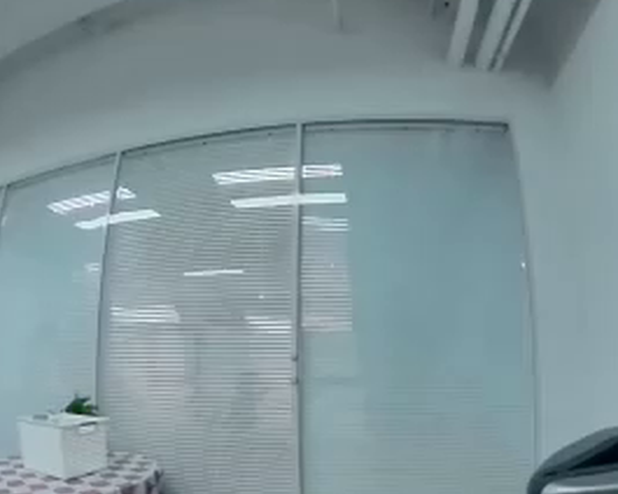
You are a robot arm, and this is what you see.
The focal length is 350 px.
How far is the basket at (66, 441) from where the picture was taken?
110.8 cm.
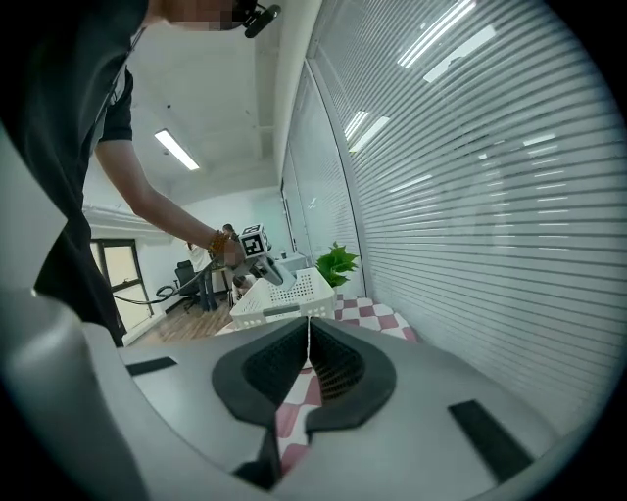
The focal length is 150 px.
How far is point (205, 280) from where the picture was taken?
262.1 cm.
